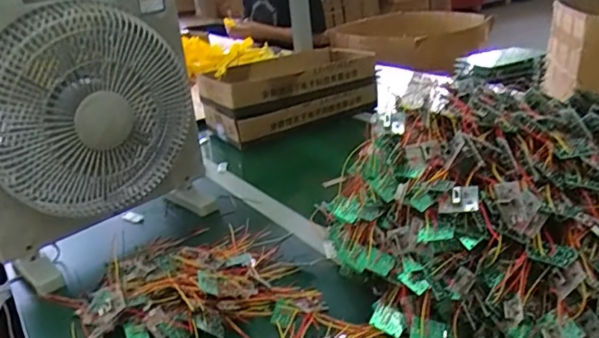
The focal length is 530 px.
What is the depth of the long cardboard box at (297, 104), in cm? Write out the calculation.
Edges: (205, 115), (374, 75)
True span ≈ 45.3 cm
Span in pixels = √((374 − 205)² + (115 − 75)²) = 174 px
Distance = focal length × true span ÷ span in pixels = 530 × 45.3 ÷ 174 = 138.0 cm
